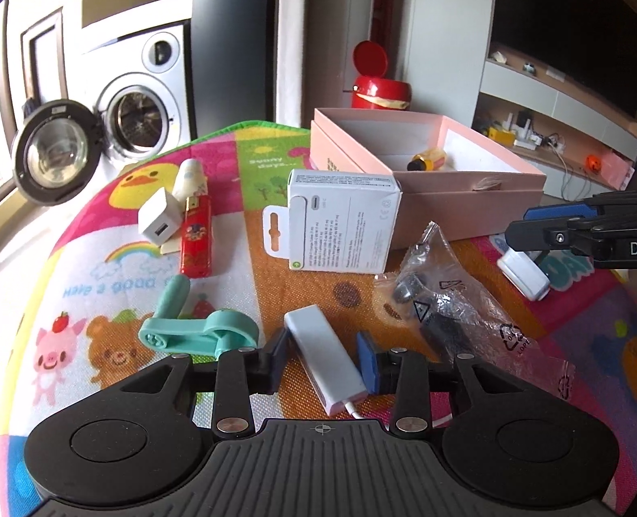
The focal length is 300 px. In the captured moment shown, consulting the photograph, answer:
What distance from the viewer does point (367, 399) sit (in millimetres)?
139

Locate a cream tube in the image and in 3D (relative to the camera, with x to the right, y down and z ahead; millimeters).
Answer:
[191,176], at (-127, -82, 277)

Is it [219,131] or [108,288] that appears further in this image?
[219,131]

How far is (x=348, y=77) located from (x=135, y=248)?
1334 millimetres

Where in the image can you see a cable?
(325, 359)

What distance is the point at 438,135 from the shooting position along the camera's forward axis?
398 mm

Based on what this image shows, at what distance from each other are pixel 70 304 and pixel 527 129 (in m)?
2.474

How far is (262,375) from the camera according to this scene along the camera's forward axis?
0.311 feet

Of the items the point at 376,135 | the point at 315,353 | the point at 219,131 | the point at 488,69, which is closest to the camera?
the point at 315,353

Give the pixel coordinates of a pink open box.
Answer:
(463,198)

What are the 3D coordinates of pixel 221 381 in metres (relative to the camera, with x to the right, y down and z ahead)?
(-0.028, 0.035, 0.079)

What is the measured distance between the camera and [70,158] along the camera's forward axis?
3.553 ft

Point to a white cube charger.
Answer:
[158,222]

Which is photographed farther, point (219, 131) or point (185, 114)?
point (185, 114)

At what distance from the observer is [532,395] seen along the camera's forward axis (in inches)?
2.39

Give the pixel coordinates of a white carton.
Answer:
(341, 222)

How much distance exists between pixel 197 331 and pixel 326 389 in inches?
2.78

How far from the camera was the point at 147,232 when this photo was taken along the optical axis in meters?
0.213

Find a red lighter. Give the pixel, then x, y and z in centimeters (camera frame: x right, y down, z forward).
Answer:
(195, 239), at (-9.3, -1.5, 21.6)

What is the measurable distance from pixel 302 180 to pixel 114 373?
0.528 feet

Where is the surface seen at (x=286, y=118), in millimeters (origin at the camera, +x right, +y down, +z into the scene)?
(-132, -570, 1138)

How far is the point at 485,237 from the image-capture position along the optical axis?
26.6 centimetres

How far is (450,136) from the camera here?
0.380 m
